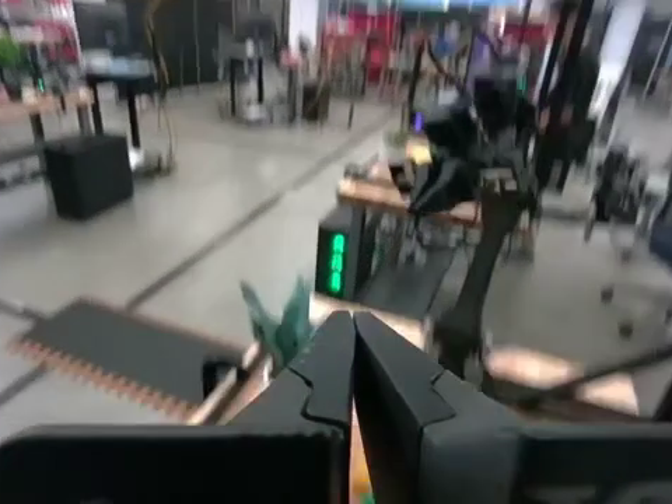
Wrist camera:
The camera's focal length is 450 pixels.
### Depth of point (329, 58) from the viewer? Give it in metres.
approx. 5.60 metres

### Depth of point (580, 304) from the viewer? Give it in metres.
approx. 2.82 metres

### Depth of point (228, 368) from the viewer? Give it in metres.
approx. 0.89 metres

